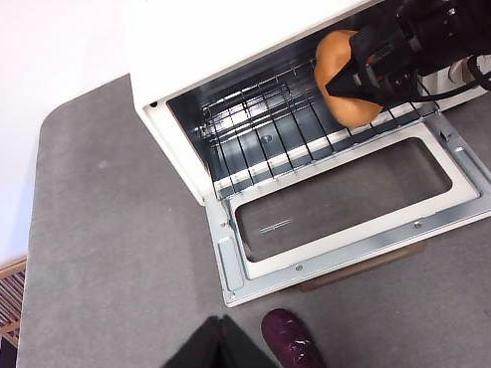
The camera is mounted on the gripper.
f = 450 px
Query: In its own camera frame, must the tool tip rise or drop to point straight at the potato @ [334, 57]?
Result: Up
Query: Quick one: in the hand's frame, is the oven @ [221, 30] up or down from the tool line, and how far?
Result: Up: 10.8cm
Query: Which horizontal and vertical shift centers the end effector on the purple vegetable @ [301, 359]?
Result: Right: 7.5cm and down: 17.8cm
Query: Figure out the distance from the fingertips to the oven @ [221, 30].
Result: 40.3cm
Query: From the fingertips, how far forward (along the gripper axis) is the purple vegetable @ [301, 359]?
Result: 24.6cm
